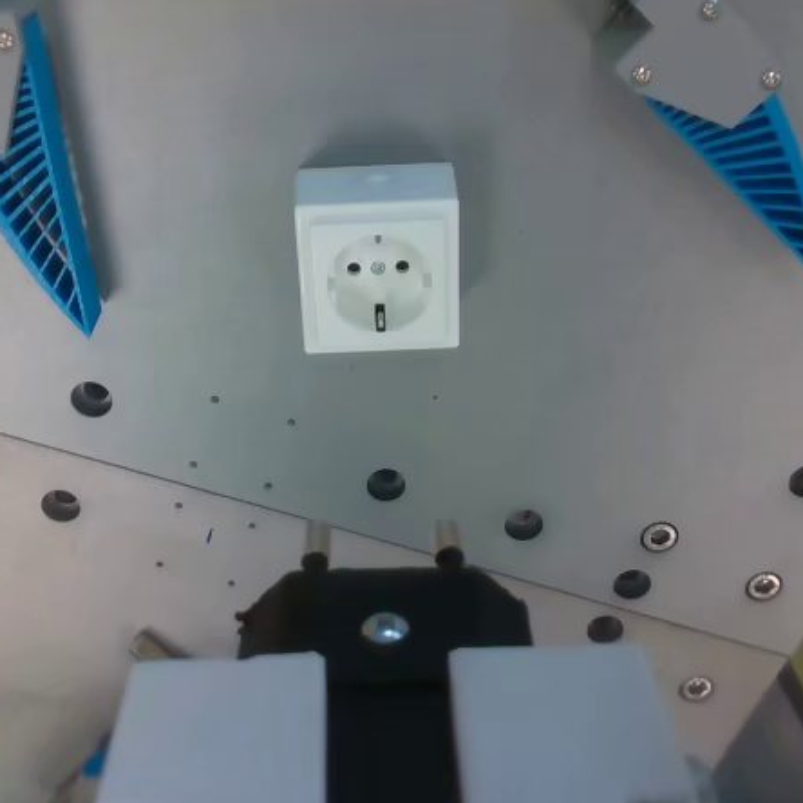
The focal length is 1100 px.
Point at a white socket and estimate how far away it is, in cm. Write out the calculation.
Position in the image: (378, 228)
Edges: (375, 166), (383, 349)
Size in the image = sqrt((383 - 375)^2 + (349 - 166)^2) = 183 px
True size ≈ 7.2 cm
Depth = focal length * true size / size in the image = 1100 * 7.2 / 183 = 43.3 cm
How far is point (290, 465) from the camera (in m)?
0.507
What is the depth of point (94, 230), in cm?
45.6
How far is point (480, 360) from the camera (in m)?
0.483
